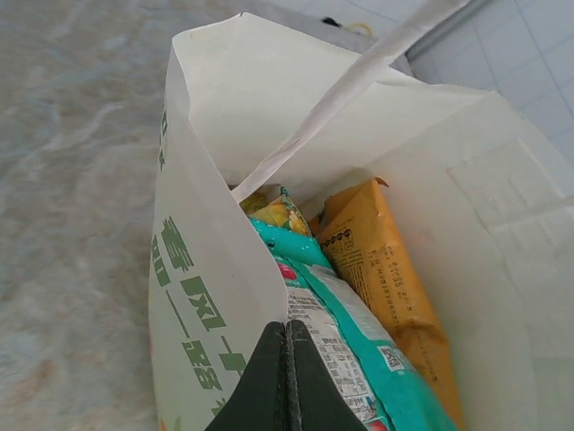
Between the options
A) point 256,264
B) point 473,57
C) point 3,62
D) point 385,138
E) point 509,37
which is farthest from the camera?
point 473,57

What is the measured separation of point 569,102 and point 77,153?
751mm

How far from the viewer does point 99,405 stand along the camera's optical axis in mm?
271

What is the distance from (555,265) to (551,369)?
0.174ft

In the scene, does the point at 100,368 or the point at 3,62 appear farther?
the point at 3,62

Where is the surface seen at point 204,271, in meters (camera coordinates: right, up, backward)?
(-0.029, -0.019, -0.127)

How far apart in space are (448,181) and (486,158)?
0.083 ft

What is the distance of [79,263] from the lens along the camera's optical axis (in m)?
0.293

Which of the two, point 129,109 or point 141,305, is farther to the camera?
point 129,109

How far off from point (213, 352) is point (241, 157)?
5.00 inches

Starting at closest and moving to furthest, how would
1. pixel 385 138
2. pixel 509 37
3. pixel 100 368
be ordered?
pixel 385 138 → pixel 100 368 → pixel 509 37

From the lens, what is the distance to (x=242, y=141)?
0.213 metres

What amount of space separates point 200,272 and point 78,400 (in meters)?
0.214

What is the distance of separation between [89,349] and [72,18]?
0.313 metres

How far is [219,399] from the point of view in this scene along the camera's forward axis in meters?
0.134

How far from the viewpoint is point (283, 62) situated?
6.46 inches

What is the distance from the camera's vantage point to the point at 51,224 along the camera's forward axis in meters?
0.290

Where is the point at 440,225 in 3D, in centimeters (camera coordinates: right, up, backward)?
(9.9, -0.7, -24.0)

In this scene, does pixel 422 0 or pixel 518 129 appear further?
pixel 422 0

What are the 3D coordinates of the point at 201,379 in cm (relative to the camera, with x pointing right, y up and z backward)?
(-3.4, -6.4, -14.5)

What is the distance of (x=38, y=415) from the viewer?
0.816ft

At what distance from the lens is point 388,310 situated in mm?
224

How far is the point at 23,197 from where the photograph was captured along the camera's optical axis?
0.933 ft
